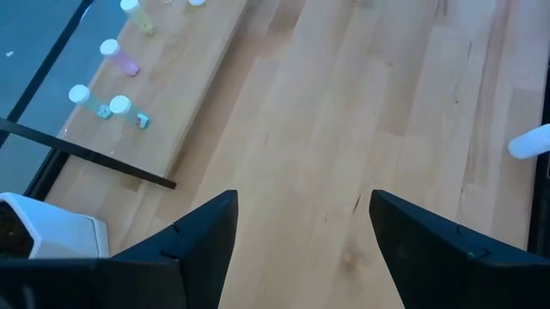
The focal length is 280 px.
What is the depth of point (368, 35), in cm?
49.6
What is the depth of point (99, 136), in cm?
43.1
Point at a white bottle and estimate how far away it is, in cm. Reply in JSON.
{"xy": [529, 145], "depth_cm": 38.0}
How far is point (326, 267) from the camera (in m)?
0.390
